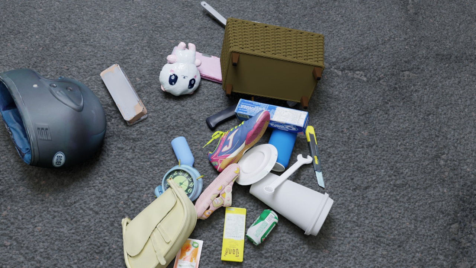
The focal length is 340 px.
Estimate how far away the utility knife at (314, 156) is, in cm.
110.6
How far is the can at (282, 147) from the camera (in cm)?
107.8
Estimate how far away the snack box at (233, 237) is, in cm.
98.0
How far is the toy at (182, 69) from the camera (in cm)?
113.4
